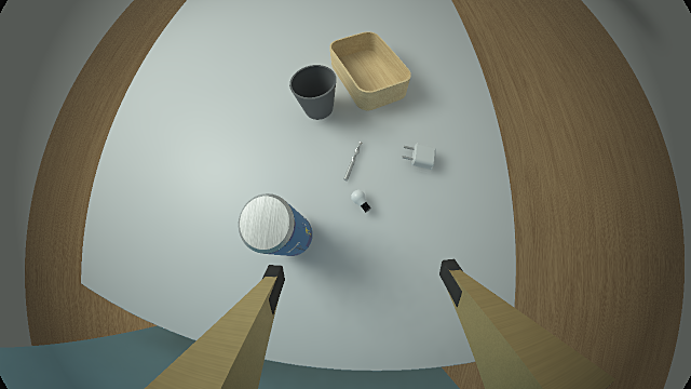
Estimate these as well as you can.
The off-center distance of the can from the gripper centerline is 0.09 m left.
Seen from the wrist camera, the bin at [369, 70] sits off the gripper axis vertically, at 0.19 m up.
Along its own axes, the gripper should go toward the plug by 0.11 m right and 0.03 m up.
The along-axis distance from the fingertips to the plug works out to 0.25 m.
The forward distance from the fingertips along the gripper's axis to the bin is 0.37 m.
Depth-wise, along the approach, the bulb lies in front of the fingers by 0.22 m.
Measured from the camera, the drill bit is 0.38 m away.
